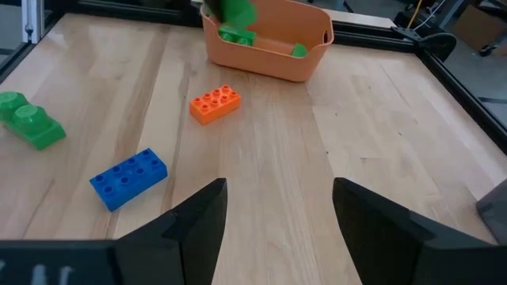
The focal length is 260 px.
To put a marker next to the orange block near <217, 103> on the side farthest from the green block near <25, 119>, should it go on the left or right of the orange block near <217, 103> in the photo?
Right.

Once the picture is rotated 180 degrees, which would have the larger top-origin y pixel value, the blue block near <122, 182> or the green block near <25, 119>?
The green block.

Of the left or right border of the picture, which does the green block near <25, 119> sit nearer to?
Left.

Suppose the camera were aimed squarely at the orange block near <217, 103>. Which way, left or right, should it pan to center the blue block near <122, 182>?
Left.

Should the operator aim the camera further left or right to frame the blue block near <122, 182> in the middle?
Left.

